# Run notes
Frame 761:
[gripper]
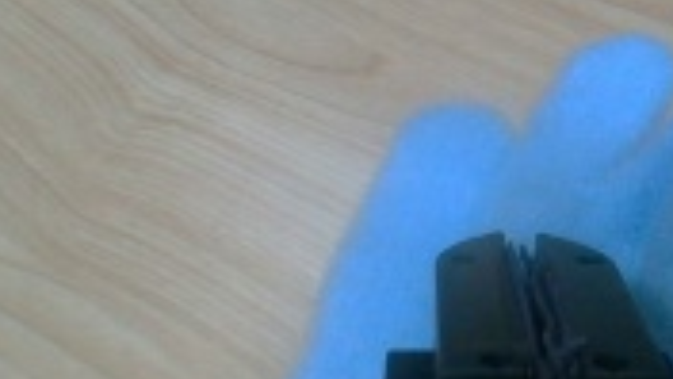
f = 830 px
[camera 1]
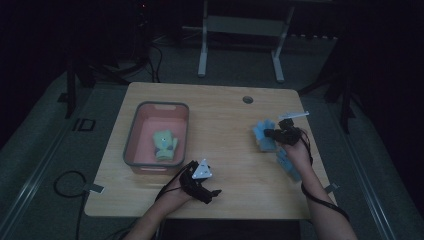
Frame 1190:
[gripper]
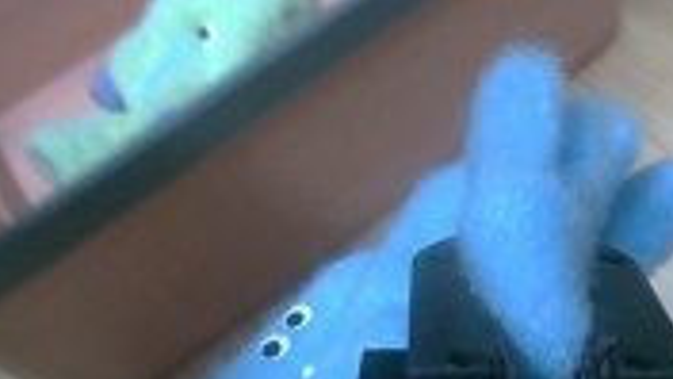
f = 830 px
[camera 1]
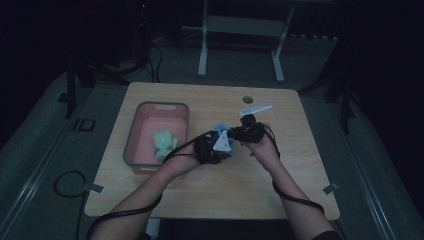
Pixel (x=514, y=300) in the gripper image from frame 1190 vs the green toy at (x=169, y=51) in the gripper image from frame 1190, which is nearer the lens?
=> I'd say pixel (x=514, y=300) in the gripper image from frame 1190.
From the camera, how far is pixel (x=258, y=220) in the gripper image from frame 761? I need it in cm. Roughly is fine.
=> Approximately 21 cm.
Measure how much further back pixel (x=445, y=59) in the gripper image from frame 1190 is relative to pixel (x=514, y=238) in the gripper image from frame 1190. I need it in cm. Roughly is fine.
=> Around 17 cm, I think.
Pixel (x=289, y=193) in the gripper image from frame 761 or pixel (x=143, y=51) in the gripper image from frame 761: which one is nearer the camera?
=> It looks like pixel (x=289, y=193) in the gripper image from frame 761 is nearer.
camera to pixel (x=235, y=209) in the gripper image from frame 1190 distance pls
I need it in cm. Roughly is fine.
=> Close to 24 cm.
